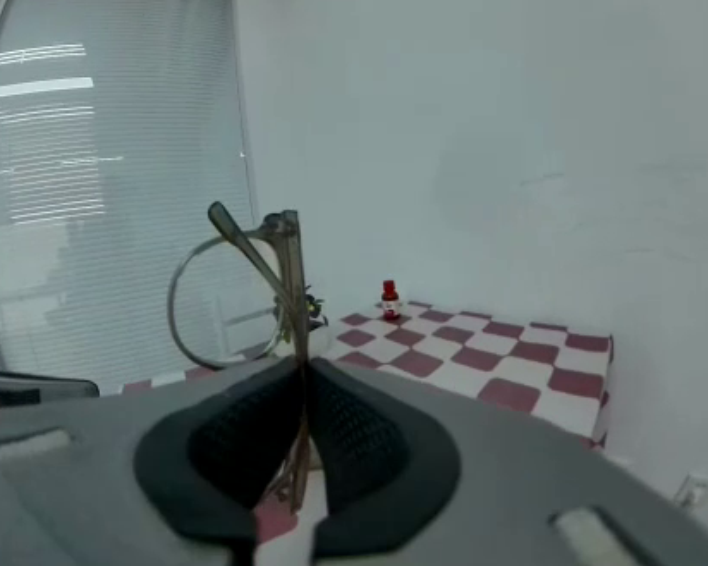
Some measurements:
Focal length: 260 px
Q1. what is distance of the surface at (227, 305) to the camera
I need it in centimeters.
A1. Its depth is about 87.4 cm.

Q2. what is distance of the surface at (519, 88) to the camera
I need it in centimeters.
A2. Its depth is about 41.8 cm.

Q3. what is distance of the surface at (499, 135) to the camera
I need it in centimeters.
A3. Its depth is about 49.0 cm.

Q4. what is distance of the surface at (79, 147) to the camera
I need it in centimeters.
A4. Its depth is about 49.1 cm.

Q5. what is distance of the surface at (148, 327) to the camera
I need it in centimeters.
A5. Its depth is about 76.0 cm.

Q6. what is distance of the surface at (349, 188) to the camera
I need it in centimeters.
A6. Its depth is about 87.8 cm.

